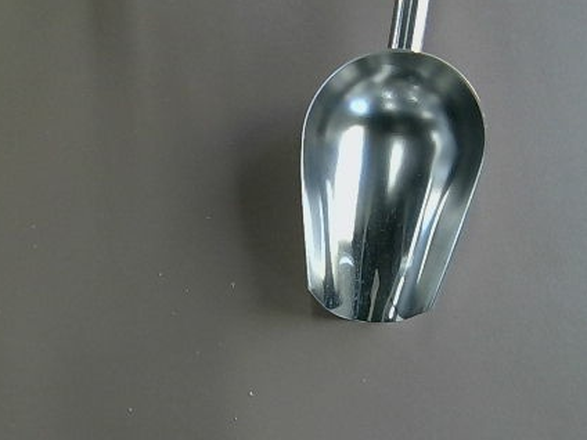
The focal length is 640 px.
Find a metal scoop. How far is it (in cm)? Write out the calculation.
Location: (395, 130)
Edges: (306, 121), (482, 121)
Size in pixels = 482 − 306 = 176 px
Actual size ≈ 9.1 cm
Distance from the camera = focal length × actual size / size in pixels = 640 × 9.1 / 176 = 33.1 cm
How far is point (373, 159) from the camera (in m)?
0.355
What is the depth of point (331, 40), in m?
0.385
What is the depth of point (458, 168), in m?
0.340
